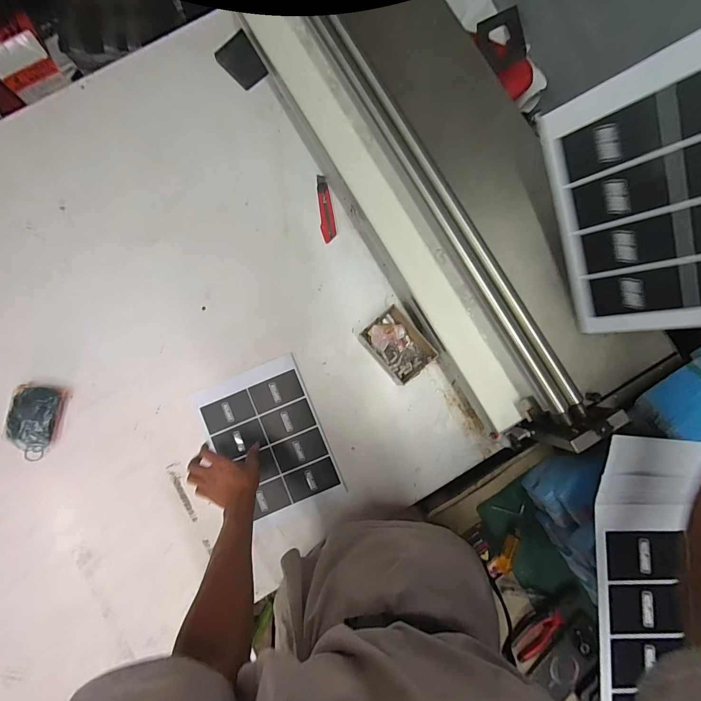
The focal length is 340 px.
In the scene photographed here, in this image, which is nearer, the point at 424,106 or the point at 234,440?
the point at 424,106

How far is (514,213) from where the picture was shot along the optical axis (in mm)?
553

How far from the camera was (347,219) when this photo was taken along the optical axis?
2.525ft

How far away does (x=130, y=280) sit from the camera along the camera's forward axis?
2.469 ft

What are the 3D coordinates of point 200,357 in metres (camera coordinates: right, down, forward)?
(-0.331, 0.015, 0.742)

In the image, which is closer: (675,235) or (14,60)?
(675,235)

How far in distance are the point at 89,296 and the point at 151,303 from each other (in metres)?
0.14

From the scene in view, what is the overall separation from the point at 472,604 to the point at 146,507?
2.183 feet

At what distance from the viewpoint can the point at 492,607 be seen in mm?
480

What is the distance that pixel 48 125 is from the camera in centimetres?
79.0

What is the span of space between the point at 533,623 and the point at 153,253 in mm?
1069

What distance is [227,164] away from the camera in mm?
791

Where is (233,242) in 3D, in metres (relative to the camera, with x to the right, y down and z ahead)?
(-0.263, -0.244, 0.760)

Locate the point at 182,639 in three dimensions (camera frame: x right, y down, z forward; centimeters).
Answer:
(-18.9, 32.5, 37.9)

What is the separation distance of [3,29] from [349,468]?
205.3 cm

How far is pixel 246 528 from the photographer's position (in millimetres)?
534

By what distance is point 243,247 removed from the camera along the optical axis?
758 millimetres

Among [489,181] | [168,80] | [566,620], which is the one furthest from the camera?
[168,80]

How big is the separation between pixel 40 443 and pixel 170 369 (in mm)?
306

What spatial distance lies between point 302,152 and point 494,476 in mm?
811

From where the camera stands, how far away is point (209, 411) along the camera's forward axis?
734 mm

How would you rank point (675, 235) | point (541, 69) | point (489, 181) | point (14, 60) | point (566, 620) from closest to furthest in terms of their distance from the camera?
point (675, 235)
point (489, 181)
point (566, 620)
point (541, 69)
point (14, 60)

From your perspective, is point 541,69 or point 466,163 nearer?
point 466,163
